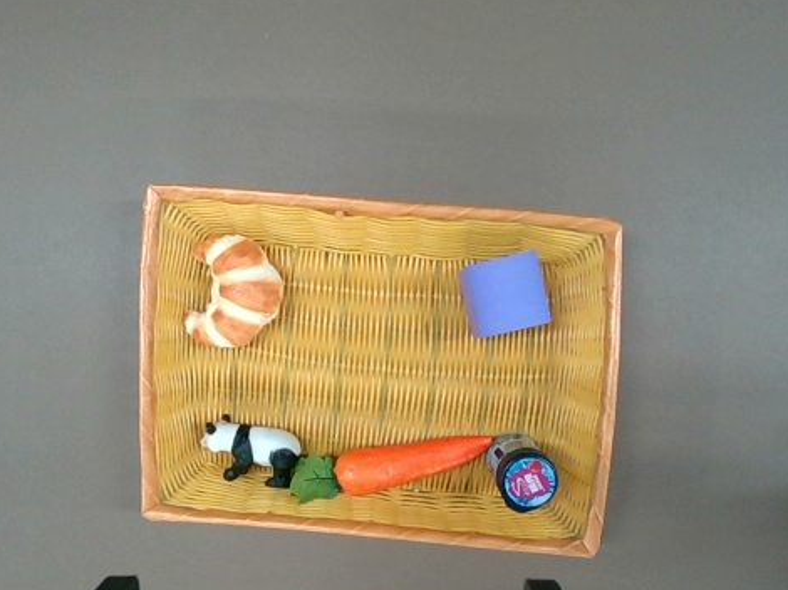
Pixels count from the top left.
Question: Reading the photo right to left like a line of Arabic text, do you come to the croissant after or before the photo's centre?
Answer: after

Question: Suppose you trimmed away the left half of the picture. Would most of the croissant remain?
Answer: no

